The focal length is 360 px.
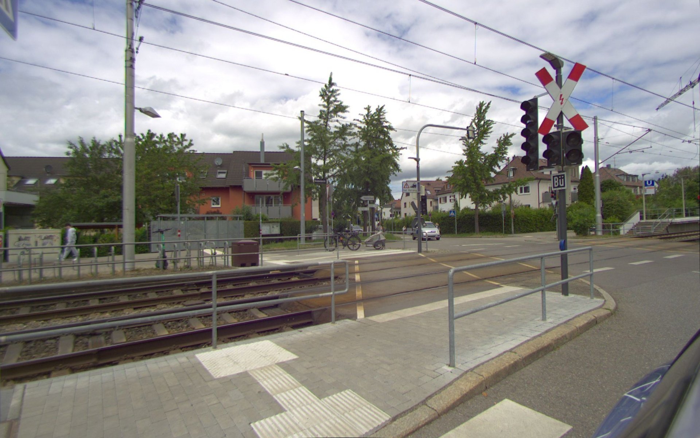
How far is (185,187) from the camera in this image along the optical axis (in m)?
28.9

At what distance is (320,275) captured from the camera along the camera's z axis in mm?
11327

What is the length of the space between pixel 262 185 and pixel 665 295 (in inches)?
1302

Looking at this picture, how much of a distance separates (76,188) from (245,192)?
14.9 meters

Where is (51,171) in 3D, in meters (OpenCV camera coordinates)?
(-34.36, -4.89, 42.38)

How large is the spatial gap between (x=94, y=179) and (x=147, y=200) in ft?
12.7

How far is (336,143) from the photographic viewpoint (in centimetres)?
2549

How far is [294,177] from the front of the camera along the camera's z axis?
83.5 ft

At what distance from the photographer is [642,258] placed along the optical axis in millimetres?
12508

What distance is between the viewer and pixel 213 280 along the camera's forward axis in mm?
9958

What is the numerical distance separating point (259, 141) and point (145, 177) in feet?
53.6

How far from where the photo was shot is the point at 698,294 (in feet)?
22.7

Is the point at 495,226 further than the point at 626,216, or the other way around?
the point at 495,226

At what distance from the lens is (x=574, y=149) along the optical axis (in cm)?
651

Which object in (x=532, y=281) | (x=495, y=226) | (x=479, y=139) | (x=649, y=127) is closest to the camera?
(x=532, y=281)

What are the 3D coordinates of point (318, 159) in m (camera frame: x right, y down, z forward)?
(-2.00, -3.89, 26.45)

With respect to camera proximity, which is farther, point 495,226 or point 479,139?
point 495,226

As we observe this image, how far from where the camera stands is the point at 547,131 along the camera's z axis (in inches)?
264

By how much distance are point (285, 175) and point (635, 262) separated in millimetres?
22414

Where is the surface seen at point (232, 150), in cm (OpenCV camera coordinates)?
(-1307, -711, 4194)

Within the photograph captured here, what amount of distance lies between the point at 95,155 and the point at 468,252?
968 inches

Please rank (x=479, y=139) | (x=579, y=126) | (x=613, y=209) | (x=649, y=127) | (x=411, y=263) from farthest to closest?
(x=479, y=139)
(x=613, y=209)
(x=649, y=127)
(x=411, y=263)
(x=579, y=126)

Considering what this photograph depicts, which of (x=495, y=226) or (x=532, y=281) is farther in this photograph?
(x=495, y=226)
